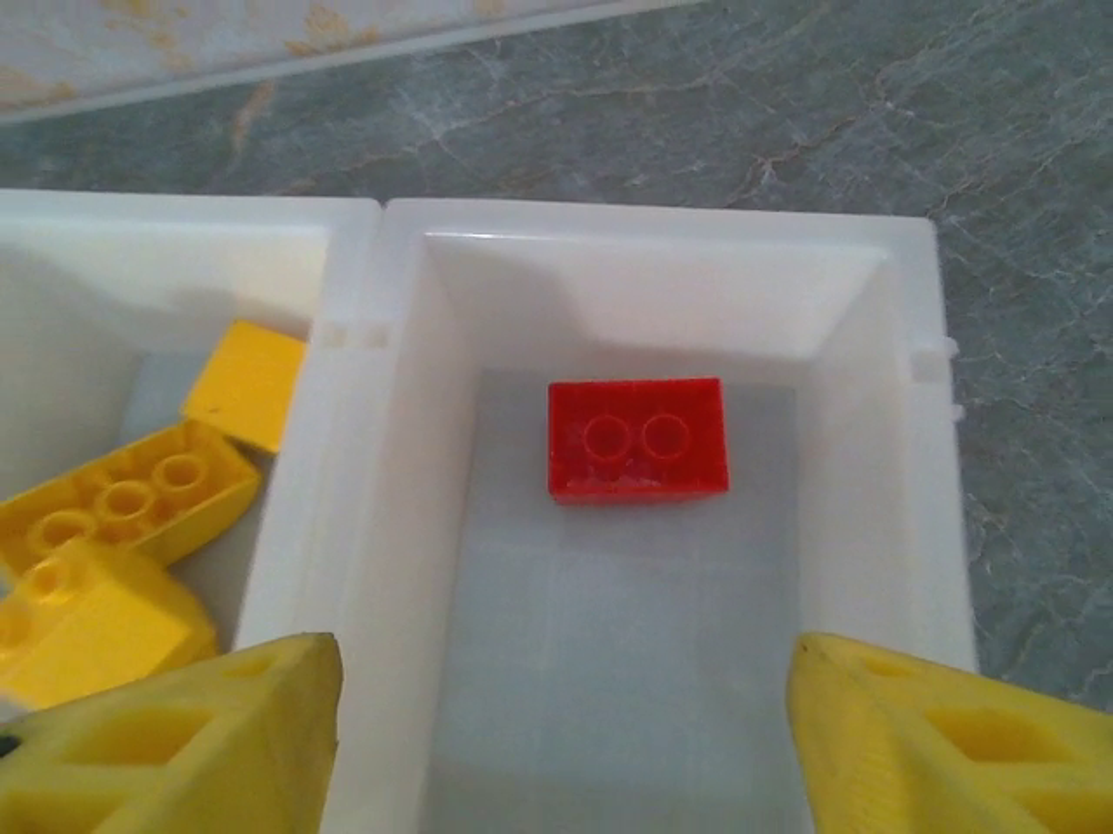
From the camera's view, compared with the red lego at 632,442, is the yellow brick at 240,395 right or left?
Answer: Left
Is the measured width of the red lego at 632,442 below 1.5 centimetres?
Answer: No
